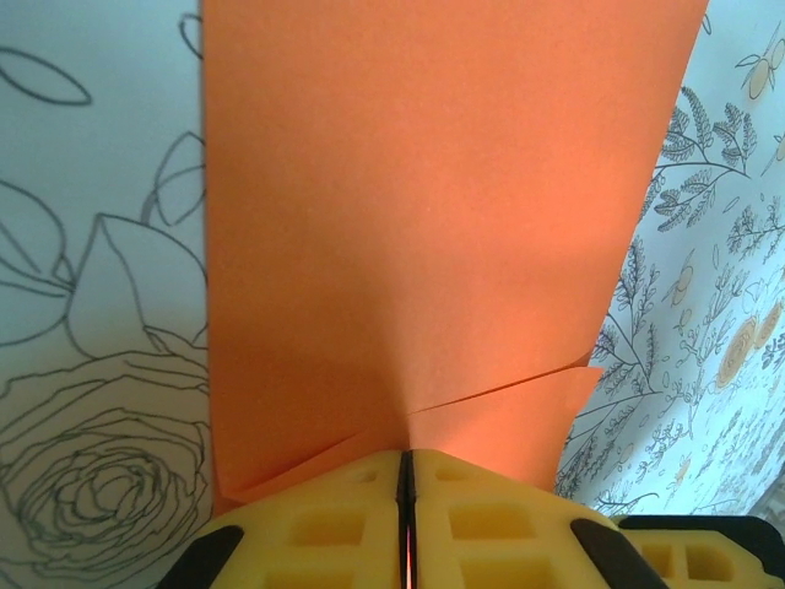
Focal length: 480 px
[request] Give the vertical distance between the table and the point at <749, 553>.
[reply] 4.6 cm
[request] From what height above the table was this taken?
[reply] 5.7 cm
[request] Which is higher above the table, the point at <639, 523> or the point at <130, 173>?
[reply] the point at <639, 523>
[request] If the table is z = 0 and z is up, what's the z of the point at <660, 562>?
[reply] 3.1 cm
